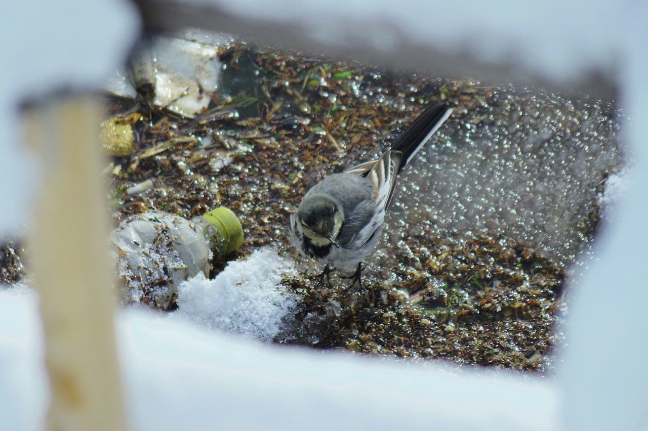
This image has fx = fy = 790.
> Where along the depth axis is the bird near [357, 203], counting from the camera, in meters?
That's 0.544 m.
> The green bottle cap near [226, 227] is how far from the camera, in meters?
0.528 m.
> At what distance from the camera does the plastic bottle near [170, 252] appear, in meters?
That's 0.491 m.
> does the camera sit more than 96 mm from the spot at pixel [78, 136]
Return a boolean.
true
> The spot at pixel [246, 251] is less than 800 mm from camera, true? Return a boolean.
true
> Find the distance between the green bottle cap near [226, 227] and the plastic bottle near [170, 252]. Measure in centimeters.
Roughly 5.0 cm in a straight line.
